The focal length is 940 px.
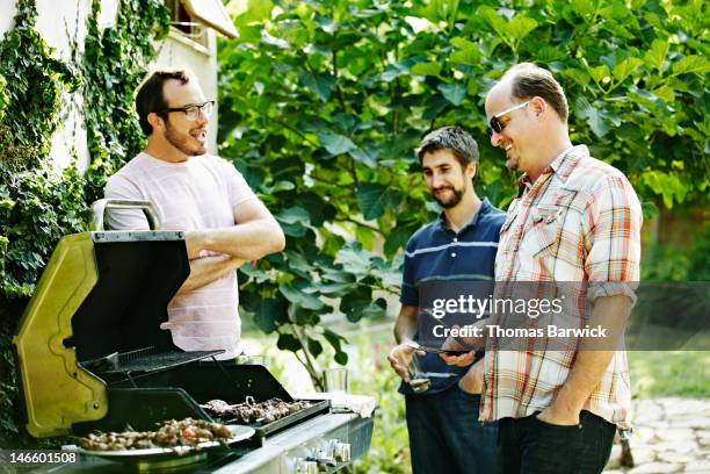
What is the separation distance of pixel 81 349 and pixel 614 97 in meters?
2.88

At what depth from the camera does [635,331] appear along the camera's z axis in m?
9.02

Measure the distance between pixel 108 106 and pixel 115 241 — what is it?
111 cm

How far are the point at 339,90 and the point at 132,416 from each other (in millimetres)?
2913

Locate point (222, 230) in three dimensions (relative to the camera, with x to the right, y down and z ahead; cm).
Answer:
(-43, -2, 303)

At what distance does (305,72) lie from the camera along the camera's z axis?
4762 millimetres

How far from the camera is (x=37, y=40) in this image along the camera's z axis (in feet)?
9.39

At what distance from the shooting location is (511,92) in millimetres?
2619

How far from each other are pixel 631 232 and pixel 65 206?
175 cm

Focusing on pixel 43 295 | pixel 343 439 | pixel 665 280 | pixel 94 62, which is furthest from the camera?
pixel 665 280

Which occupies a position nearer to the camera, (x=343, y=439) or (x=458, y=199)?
(x=343, y=439)

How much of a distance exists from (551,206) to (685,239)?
12.1m

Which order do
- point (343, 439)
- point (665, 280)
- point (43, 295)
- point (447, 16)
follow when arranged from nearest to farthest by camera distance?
1. point (43, 295)
2. point (343, 439)
3. point (447, 16)
4. point (665, 280)

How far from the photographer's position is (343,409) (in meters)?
3.00

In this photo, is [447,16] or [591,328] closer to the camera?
[591,328]

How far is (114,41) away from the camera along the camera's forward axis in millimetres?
3439

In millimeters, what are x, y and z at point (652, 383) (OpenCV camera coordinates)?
(2849, 1405, 8969)

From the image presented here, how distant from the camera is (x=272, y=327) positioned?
14.9ft

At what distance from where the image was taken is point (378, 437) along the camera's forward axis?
20.2 ft

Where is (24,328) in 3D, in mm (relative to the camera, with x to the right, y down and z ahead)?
(-815, 225, 2312)

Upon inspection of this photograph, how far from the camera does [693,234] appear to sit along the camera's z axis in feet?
44.2

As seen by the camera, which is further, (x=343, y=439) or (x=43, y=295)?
(x=343, y=439)

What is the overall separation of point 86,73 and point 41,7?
0.36m
